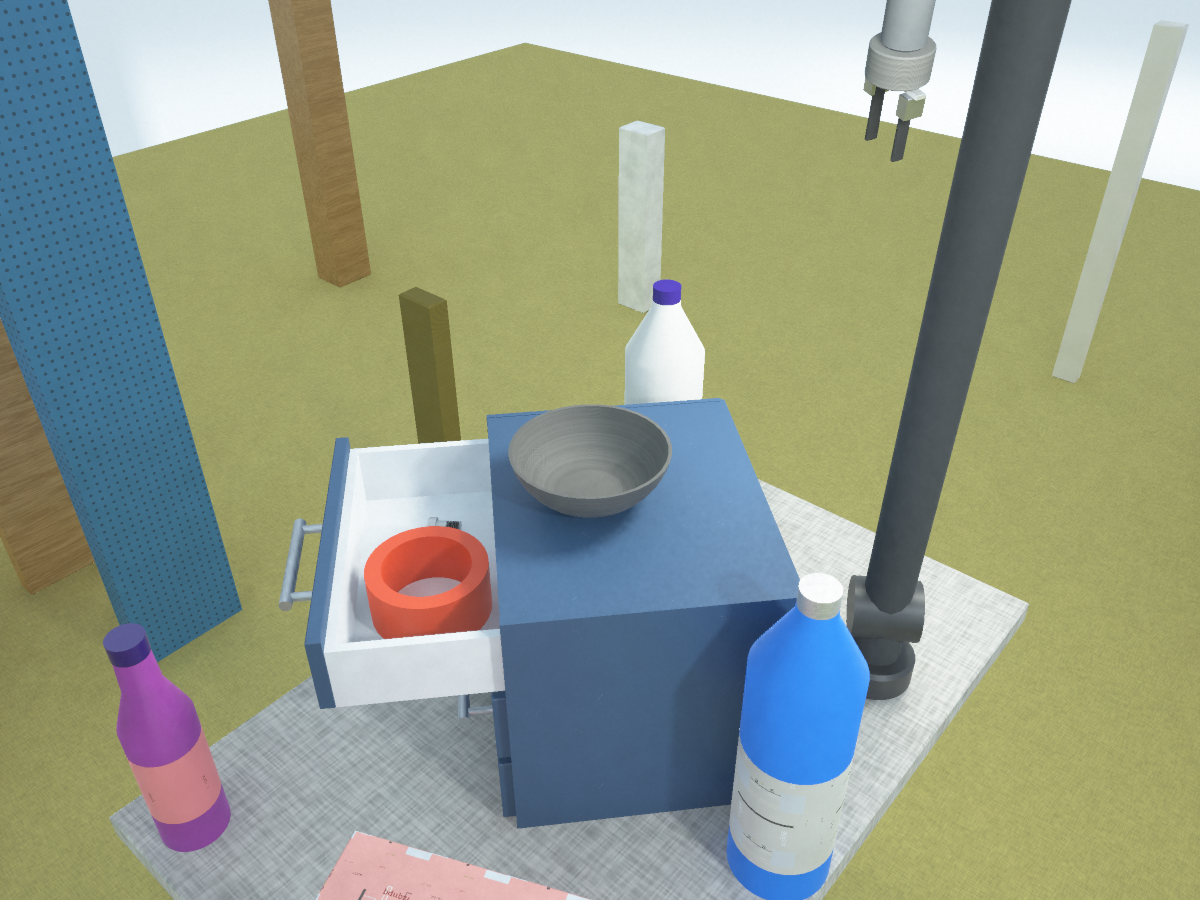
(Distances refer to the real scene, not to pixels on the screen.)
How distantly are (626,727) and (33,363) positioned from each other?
1416mm

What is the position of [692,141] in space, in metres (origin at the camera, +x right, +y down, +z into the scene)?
(0.456, -1.520, 5.014)

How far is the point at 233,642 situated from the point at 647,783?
163.3 centimetres

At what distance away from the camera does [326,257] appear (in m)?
3.68

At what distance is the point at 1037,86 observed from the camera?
644 mm

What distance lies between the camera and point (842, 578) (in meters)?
1.16

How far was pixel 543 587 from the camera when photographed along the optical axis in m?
0.79

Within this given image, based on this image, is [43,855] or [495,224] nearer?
[43,855]

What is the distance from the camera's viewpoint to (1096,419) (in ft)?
9.77

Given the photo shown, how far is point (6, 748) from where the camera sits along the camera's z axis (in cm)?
203.3

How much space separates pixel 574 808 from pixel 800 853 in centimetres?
20.2

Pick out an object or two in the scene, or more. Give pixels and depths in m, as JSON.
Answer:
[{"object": "bottle", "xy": [165, 746], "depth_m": 0.807}, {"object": "bowl", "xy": [590, 458], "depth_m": 0.914}]

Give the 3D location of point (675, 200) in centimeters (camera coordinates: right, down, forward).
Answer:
(32.5, -107.5, 438.5)

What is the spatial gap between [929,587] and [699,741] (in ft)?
1.37

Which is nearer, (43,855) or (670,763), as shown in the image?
(670,763)

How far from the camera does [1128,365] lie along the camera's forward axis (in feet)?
10.59

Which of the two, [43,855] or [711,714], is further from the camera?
[43,855]

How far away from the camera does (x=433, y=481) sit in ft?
3.29
